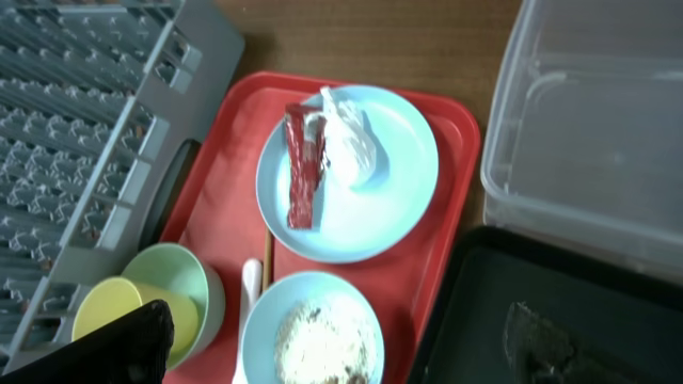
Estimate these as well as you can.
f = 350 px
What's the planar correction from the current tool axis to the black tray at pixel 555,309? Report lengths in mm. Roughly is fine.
169 to the right; 125 down
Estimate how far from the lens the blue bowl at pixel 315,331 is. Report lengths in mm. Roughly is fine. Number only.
306
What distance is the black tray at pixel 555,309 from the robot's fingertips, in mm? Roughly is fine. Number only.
250
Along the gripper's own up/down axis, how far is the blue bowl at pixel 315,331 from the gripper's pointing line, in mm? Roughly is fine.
169 down
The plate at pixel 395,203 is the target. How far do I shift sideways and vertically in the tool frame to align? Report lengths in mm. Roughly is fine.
52 to the right; 75 down
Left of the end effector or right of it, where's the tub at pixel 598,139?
right
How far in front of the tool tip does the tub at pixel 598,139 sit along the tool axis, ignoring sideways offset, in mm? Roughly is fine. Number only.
220
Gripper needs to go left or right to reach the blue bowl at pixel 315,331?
left
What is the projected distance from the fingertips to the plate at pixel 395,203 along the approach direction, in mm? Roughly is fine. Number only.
222
